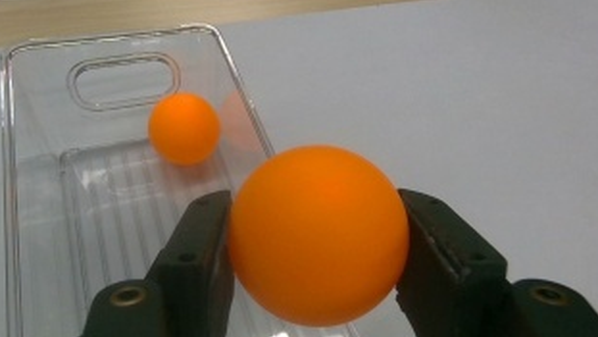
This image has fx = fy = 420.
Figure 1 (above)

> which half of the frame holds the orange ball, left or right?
left
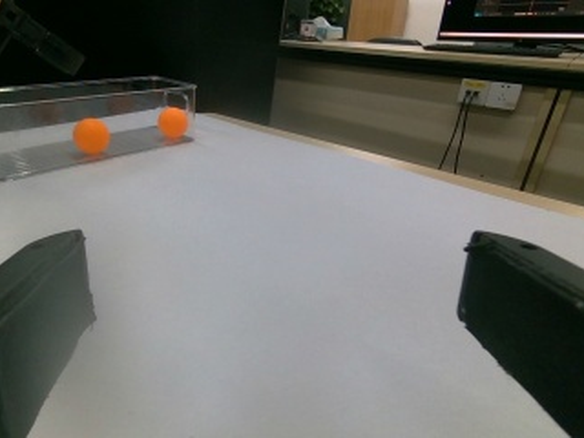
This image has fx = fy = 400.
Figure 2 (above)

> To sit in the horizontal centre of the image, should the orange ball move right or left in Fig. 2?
right
